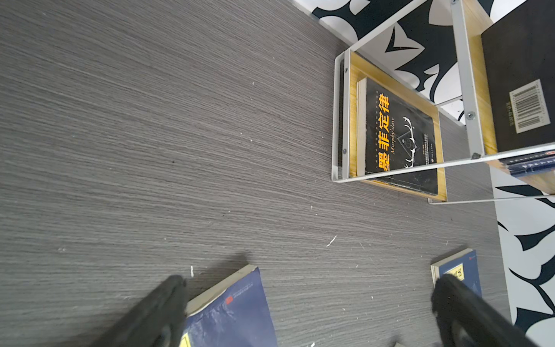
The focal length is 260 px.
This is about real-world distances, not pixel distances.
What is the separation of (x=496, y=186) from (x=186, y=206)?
37.92 inches

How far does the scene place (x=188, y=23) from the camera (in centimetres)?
30.2

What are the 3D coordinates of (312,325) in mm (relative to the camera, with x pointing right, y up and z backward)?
(47, -175, -341)

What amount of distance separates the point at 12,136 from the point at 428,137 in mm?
545

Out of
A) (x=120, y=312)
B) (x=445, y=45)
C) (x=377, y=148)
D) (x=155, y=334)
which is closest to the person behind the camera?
(x=155, y=334)

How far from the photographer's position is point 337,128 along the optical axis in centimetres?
40.2

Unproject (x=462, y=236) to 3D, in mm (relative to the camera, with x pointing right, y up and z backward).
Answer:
(446, -141, -586)

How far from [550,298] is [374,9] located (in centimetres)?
85.1

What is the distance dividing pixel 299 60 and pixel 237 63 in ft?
0.348

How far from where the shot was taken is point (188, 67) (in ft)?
0.971

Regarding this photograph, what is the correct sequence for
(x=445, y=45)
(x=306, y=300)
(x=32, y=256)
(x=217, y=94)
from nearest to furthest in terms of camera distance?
(x=32, y=256), (x=217, y=94), (x=306, y=300), (x=445, y=45)

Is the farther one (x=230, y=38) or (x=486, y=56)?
(x=230, y=38)

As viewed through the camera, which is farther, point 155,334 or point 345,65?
point 345,65

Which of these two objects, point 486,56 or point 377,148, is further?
point 377,148

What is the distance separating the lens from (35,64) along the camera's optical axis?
0.763 ft

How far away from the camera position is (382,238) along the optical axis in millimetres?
429

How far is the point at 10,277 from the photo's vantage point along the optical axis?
21.7cm

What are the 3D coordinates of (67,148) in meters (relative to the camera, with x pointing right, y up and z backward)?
(-0.173, 0.021, -0.238)

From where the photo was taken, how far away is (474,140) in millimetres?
213

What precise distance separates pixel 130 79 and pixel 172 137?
0.065 meters

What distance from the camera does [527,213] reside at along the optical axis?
27.84 inches

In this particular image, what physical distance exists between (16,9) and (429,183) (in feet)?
1.826

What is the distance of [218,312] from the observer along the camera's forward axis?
26.4 centimetres
